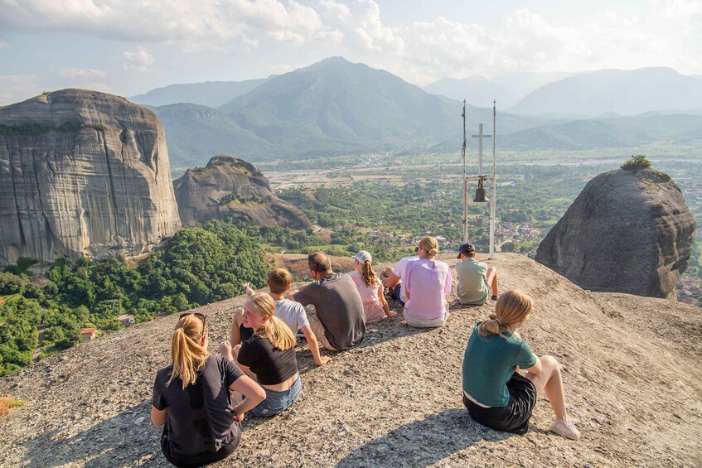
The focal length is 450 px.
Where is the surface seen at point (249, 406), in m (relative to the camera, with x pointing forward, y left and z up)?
(4.23, 0.96, -1.63)

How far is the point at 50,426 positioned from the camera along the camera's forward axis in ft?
18.5

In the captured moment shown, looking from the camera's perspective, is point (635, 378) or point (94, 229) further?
point (94, 229)

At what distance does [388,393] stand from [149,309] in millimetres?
25084

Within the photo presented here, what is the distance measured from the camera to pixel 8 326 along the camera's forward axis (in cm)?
2038

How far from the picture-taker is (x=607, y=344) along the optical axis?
8492 millimetres

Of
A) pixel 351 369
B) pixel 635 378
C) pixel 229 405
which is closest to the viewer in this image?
pixel 229 405

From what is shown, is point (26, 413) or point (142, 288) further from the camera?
point (142, 288)

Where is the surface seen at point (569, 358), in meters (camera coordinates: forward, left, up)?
(6.98, -3.42, -1.94)

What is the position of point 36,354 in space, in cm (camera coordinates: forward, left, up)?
(1969, 1387, -529)

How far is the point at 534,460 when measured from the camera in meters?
4.20

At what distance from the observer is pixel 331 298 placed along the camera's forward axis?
5.76m

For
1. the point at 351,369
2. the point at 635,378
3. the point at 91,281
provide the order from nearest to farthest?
the point at 351,369 < the point at 635,378 < the point at 91,281

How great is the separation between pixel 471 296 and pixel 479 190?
3.67m

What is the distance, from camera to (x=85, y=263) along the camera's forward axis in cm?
2970

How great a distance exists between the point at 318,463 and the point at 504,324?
2.15 metres

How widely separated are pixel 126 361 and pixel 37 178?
26570 mm

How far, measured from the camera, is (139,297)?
92.9ft

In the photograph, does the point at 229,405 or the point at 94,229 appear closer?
the point at 229,405

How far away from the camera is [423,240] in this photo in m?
6.67

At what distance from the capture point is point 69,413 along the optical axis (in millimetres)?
5941

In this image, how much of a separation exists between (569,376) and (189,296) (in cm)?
2707

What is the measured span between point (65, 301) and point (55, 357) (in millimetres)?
20360
